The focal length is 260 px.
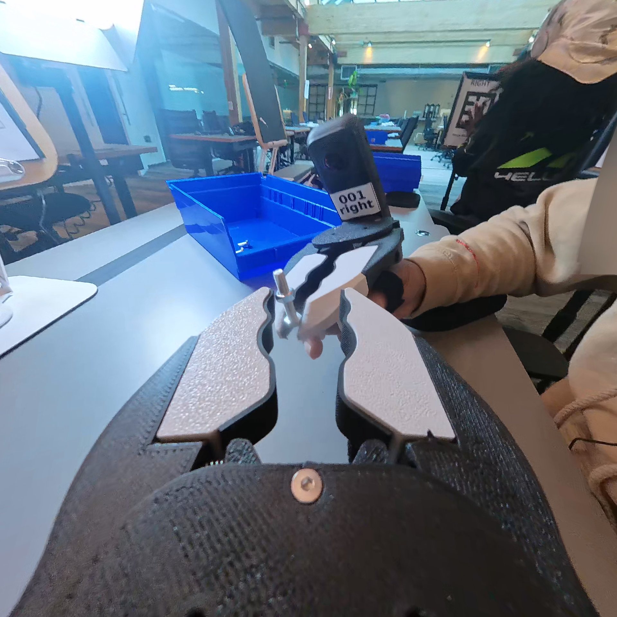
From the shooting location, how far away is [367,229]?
21.6cm

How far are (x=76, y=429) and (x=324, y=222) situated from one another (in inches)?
17.10

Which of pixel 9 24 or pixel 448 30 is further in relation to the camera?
pixel 448 30

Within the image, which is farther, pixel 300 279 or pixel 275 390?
pixel 300 279

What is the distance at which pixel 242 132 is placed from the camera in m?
3.40

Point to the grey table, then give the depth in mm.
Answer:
[117, 350], 282 mm

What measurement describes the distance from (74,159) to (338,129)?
202.6cm

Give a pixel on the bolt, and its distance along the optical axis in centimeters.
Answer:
[287, 302], 14.1 centimeters

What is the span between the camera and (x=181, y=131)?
3.21 metres

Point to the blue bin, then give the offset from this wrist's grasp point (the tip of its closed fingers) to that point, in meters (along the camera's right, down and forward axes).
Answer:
(254, 217), offset (-0.138, -0.223, 0.513)

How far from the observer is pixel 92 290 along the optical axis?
0.37m

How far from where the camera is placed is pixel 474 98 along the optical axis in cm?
113.3

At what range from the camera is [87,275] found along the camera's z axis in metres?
0.41

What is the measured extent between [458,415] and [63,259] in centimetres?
61.3

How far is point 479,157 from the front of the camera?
0.94m

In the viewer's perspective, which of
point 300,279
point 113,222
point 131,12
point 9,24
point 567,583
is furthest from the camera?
point 113,222

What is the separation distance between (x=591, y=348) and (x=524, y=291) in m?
0.13

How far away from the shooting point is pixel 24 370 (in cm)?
25.8

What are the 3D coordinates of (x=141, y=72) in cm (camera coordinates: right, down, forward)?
(-282.2, -399.6, 437.6)

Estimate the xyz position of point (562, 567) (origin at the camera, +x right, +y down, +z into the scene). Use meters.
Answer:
(0.043, 0.043, 0.043)
